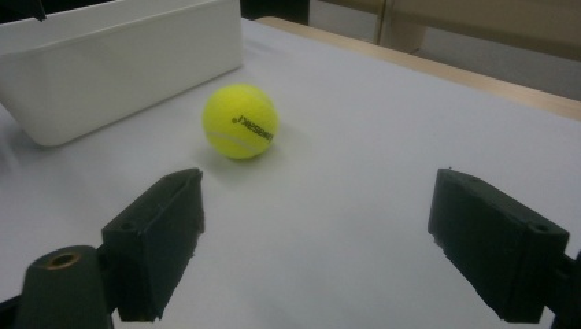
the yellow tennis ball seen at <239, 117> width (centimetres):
6.3
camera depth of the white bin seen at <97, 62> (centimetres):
28.6
